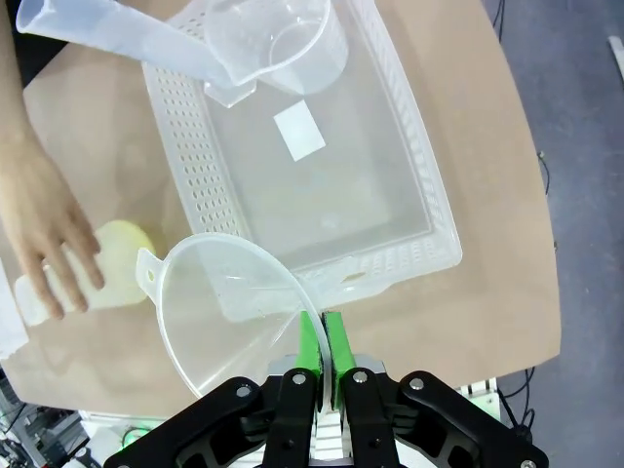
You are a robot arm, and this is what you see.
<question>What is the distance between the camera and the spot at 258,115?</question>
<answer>About 34.4 centimetres</answer>
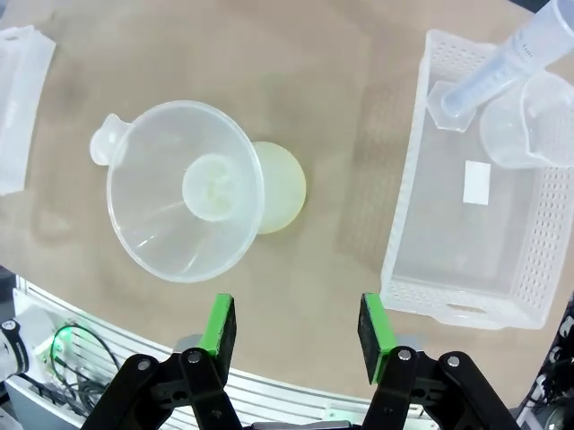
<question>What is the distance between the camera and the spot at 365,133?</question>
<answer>About 35.8 centimetres</answer>
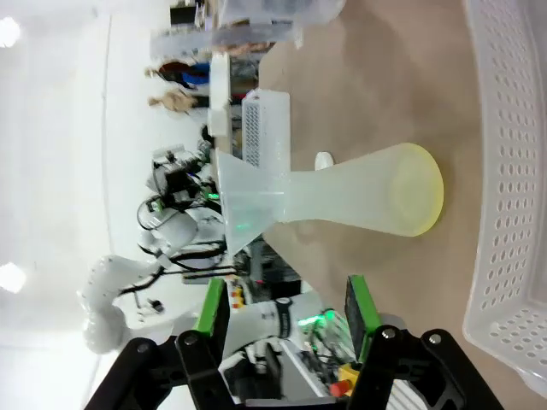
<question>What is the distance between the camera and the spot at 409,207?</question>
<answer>About 30.1 centimetres</answer>
